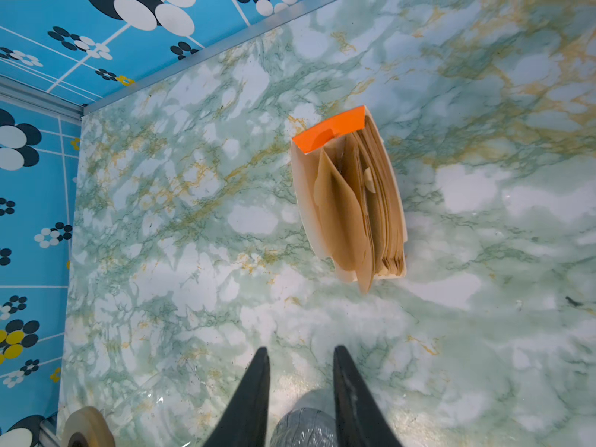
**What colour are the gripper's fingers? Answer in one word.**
Black

**the point at (380, 73) further than 20 inches from cam**
Nope

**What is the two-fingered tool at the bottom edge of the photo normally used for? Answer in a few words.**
Gripping and picking up objects

**Determine whether the orange holder seen at (330, 130) is located at a distance greater than 9 inches from the camera.**
Nope

**Between the orange holder seen at (330, 130) and the point at (246, 386), what's the distance, in inches? No need to be exact.**
6

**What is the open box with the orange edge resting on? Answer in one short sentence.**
The box is on a marble-patterned surface.

**Pick the farther one: the point at (555, 235) or the point at (254, 55).**
point at (254, 55)

